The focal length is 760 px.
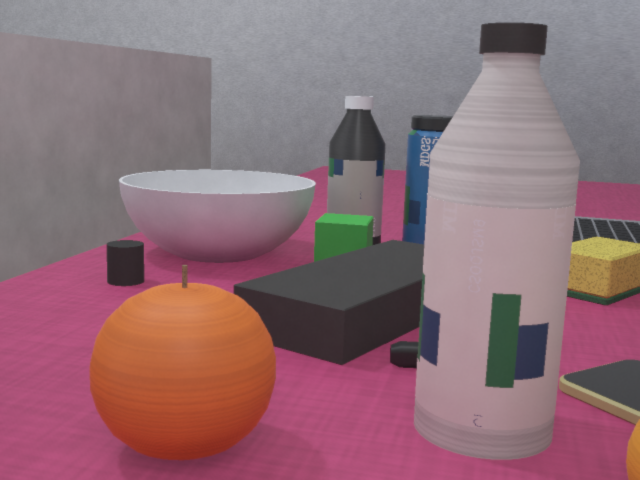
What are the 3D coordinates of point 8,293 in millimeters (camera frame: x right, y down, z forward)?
(-248, 43, 603)

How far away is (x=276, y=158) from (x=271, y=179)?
306.8 centimetres

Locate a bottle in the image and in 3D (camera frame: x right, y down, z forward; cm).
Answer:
(357, 165), at (3.9, -7.7, 78.5)

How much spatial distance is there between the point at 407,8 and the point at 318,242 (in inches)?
113.11

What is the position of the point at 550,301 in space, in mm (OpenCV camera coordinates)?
(106, 28, 347)

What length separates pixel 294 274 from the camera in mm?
545

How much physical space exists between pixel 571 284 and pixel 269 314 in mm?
288

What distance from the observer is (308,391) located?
428mm

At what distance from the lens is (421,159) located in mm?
788

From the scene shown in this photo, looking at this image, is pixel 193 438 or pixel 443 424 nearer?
pixel 193 438

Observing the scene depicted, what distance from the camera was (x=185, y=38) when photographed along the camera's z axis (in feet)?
13.49

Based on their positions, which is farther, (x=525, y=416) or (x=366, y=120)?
(x=366, y=120)

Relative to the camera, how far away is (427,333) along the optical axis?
0.37 metres

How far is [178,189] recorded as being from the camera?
0.83 meters

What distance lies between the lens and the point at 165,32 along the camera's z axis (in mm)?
4186

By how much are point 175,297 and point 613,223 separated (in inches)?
30.22

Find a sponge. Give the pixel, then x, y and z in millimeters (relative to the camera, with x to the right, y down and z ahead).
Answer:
(604, 270), at (234, 25, 623)

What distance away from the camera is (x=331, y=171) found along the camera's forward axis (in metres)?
0.80
